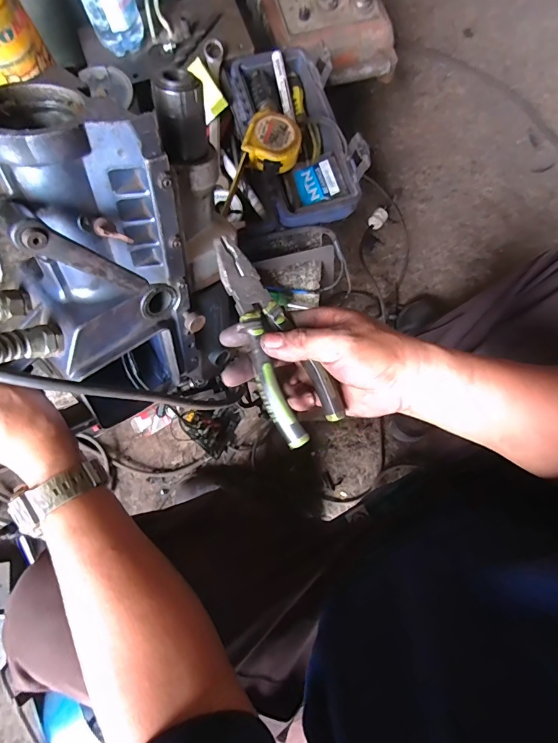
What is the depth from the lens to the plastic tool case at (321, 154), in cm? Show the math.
Opposite edges: (276, 49), (334, 222)
True size across the line of sight: about 25.9 cm
Apparent size = sqrt((334 - 276)^2 + (222 - 49)^2) = 182 px
Focal length: about 390 px
Depth = focal length * true size / apparent size = 390 * 25.9 / 182 = 55.5 cm
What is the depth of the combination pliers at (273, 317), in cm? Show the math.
Opposite edges: (222, 235), (338, 421)
True size across the line of sight: about 17.6 cm
Apparent size = sqrt((338 - 222)^2 + (421 - 235)^2) = 219 px
Depth = focal length * true size / apparent size = 390 * 17.6 / 219 = 31.3 cm
